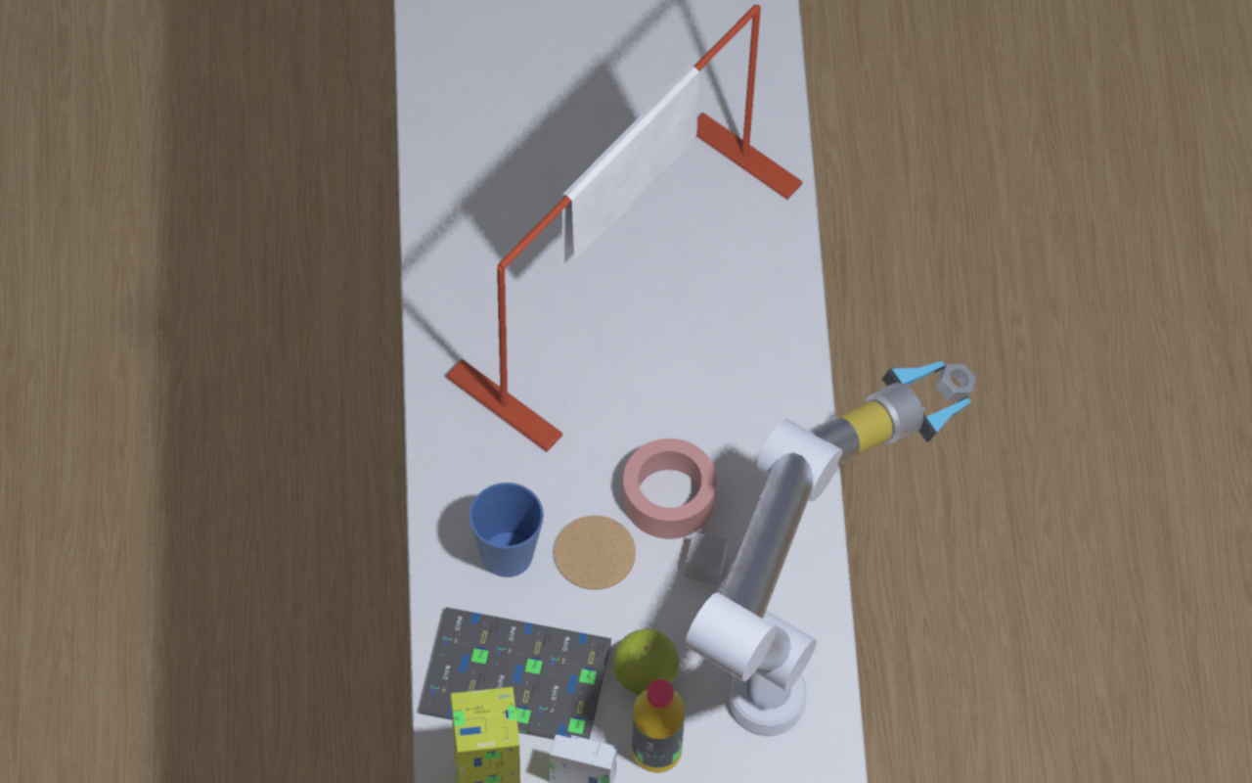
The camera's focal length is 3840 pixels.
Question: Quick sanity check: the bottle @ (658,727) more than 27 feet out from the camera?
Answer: nope

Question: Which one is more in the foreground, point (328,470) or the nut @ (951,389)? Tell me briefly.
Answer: the nut @ (951,389)

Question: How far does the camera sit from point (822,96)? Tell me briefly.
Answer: Roughly 19.8 feet.

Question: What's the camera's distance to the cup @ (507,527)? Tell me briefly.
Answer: Approximately 15.0 feet.

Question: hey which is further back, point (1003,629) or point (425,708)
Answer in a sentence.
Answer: Point (1003,629) is further away.

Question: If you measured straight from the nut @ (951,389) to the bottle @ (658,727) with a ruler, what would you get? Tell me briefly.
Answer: Estimated: 1.8 feet.

